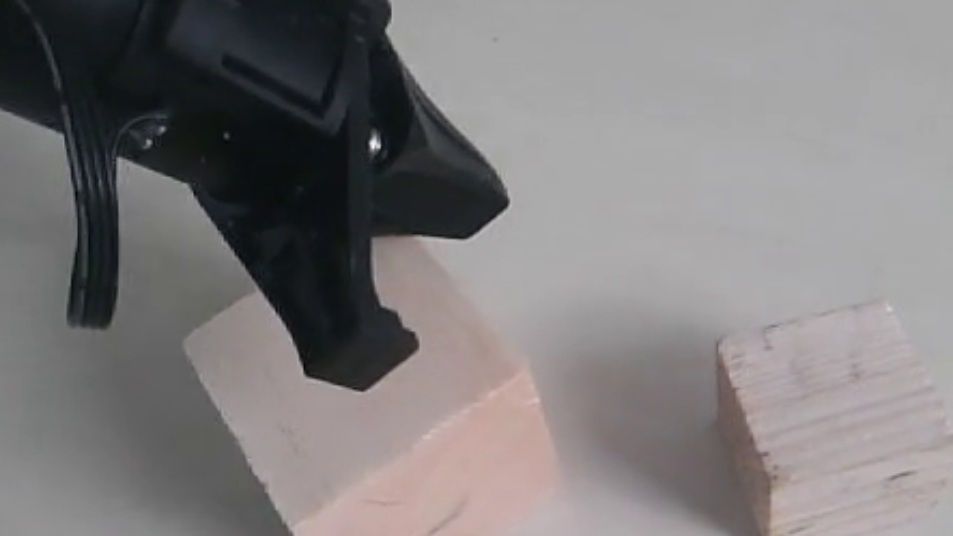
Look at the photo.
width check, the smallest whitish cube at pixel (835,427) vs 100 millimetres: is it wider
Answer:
No.
